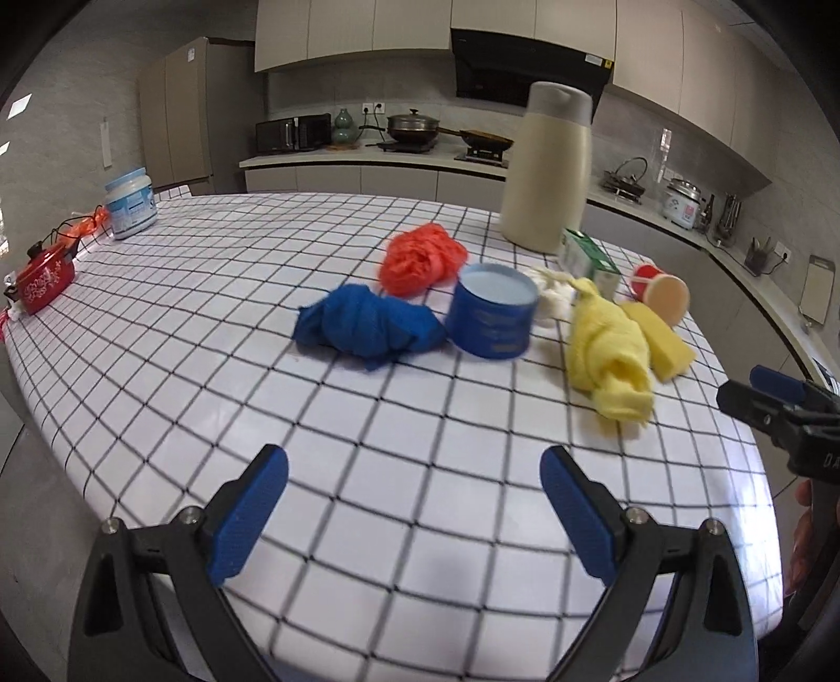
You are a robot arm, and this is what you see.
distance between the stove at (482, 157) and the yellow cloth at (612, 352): 176 cm
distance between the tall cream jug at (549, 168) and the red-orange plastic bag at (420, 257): 24 cm
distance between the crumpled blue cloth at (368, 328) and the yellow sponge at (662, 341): 29 cm
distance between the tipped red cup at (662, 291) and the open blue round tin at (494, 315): 25 cm
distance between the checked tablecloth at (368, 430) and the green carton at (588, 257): 30 cm
